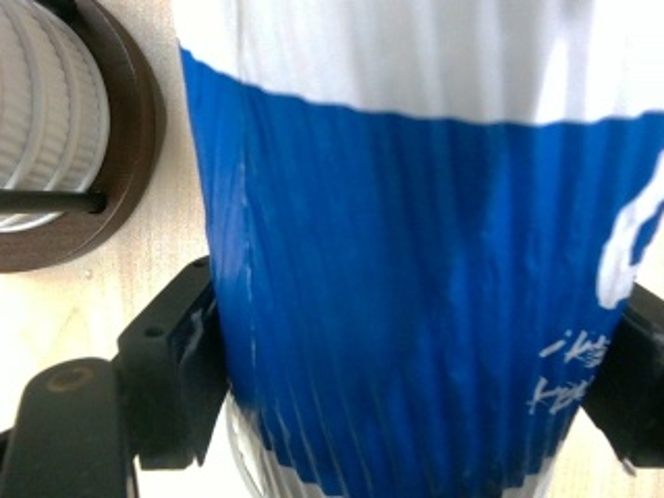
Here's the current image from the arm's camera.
Taking the surface at (449, 239) as the reference, how far behind it is the surface at (584, 428) in depth? Roughly is fine. Answer: The surface at (584, 428) is 12 cm farther back.
Say the depth of the surface at (154, 384). Roughly is fine. Answer: Around 6 cm.
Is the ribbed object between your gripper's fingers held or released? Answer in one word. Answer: Held
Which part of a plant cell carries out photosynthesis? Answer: The chloroplast
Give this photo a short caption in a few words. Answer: Gripper around a blue and white cup
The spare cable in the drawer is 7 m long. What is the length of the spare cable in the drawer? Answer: The spare cable in the drawer is 7 m long.
what depth is the surface at (84, 409) at
Roughly is fine. Answer: Maybe 5 cm.
Compute the depth of the dark round stand at pixel (117, 164) in camera coordinates. Roughly is fine. Answer: It's about 16 cm away.
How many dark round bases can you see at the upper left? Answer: There is one dark round base at the upper left.
